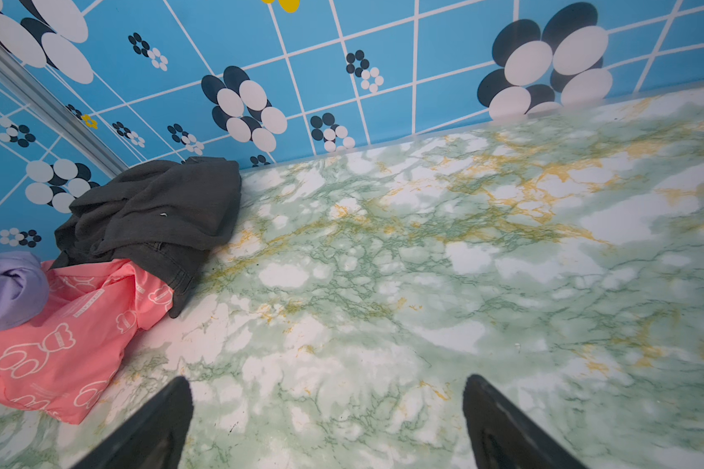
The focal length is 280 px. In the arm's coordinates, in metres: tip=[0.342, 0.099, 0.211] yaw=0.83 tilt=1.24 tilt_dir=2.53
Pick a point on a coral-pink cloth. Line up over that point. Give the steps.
Coral-pink cloth: pixel (46, 365)
Where the gripper would land: (408, 460)
Error right in the picture ~ -0.358 m
Error up in the picture ~ 0.083 m
Picture right, in the arm's axes = (cos(yaw), sin(yaw)) = (cos(0.83), sin(0.83)) = (0.675, 0.738)
Picture up, in the arm's axes = (-sin(yaw), cos(yaw)) = (-0.738, 0.675)
Move = error right * picture right + error up * picture up = -0.358 * (0.675, 0.738) + 0.083 * (-0.738, 0.675) = (-0.303, -0.208) m
Goal = tip + move = (0.342, 0.099) + (-0.303, -0.208) = (0.039, -0.109) m
Length of the move = sqrt((-0.303)**2 + (-0.208)**2) = 0.368 m
Lined up before moving (within 0.02 m)? 0.368 >= 0.02, so no
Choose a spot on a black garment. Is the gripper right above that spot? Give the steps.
Black garment: pixel (160, 215)
Where the gripper would land: (408, 460)
Error right in the picture ~ -0.301 m
Error up in the picture ~ 0.282 m
Picture right, in the arm's axes = (cos(yaw), sin(yaw)) = (cos(0.83), sin(0.83)) = (0.675, 0.738)
Picture up, in the arm's axes = (-sin(yaw), cos(yaw)) = (-0.738, 0.675)
Move = error right * picture right + error up * picture up = -0.301 * (0.675, 0.738) + 0.282 * (-0.738, 0.675) = (-0.411, -0.032) m
Goal = tip + move = (0.342, 0.099) + (-0.411, -0.032) = (-0.069, 0.067) m
Length of the move = sqrt((-0.411)**2 + (-0.032)**2) = 0.412 m
Lined up (within 0.02 m)? 0.412 >= 0.02, so no
